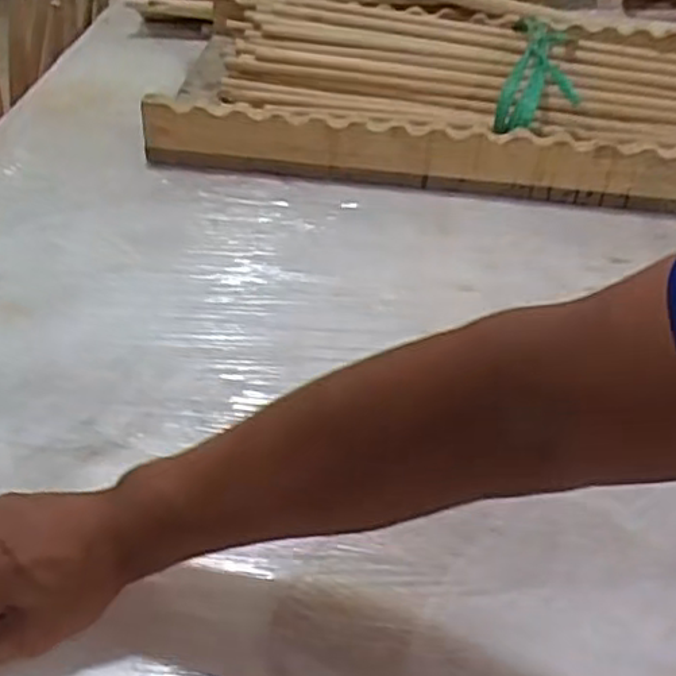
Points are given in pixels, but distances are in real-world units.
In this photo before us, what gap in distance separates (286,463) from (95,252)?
1.442 ft

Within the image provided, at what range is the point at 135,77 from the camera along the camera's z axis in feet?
3.579

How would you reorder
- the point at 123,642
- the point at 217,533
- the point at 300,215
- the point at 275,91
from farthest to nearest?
1. the point at 275,91
2. the point at 300,215
3. the point at 123,642
4. the point at 217,533

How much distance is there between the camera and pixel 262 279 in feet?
2.488

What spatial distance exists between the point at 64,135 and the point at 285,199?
0.985 feet

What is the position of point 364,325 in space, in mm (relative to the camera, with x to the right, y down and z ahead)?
(22, -11, 704)

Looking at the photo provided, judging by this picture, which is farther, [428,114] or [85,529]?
[428,114]

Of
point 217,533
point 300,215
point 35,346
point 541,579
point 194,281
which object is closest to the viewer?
point 217,533

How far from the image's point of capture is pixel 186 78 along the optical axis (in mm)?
1078

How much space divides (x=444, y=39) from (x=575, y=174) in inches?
10.78

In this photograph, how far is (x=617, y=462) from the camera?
0.353m

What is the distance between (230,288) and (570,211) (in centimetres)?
36.8

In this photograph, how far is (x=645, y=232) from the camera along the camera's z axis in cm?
84.4

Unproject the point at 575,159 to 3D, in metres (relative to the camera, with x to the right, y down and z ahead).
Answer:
(0.240, -0.181, 0.859)

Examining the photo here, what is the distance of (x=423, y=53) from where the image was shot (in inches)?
39.47

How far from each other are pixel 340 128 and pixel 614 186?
0.289 m

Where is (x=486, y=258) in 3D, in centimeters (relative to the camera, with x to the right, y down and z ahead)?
(13.8, -7.5, 79.3)

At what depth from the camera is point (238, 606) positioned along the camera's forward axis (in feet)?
1.666

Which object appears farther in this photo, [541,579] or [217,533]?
[541,579]

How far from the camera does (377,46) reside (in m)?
1.005

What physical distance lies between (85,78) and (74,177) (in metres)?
0.275

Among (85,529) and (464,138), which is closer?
(85,529)

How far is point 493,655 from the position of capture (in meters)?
0.496
